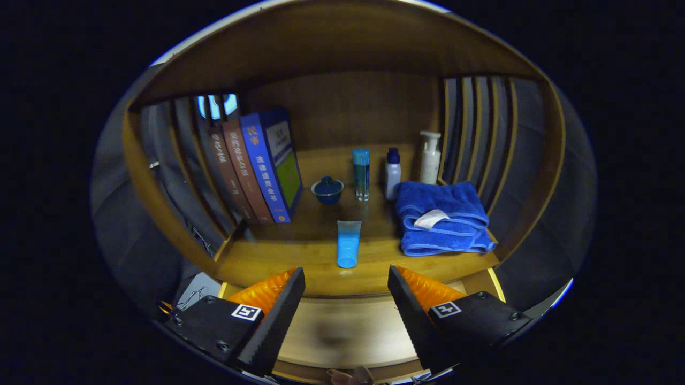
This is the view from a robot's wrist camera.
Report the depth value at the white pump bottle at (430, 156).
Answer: 362 mm
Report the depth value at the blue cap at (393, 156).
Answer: 358 mm
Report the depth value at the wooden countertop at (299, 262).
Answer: 279 mm
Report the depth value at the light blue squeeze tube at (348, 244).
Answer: 286 mm
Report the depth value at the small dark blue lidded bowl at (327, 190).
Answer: 387 mm
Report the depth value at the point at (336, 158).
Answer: 454 mm
